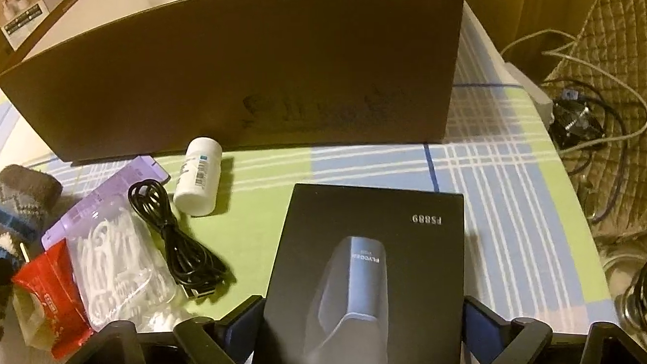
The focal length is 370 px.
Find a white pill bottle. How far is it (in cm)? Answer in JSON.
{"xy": [193, 196], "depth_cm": 20.1}
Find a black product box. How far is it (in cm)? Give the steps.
Position in the image: (364, 298)
Opposite edges: (267, 291), (462, 302)
Apparent size = √((462 − 267)² + (302 − 291)²) = 195 px
Real size ≈ 7.0 cm
Depth = focal length × real size / apparent size = 370 × 7.0 / 195 = 13.3 cm
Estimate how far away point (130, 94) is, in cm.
19.1
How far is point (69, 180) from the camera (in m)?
0.252
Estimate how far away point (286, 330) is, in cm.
11.9
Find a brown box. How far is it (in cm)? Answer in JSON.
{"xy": [310, 18], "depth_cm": 15.3}
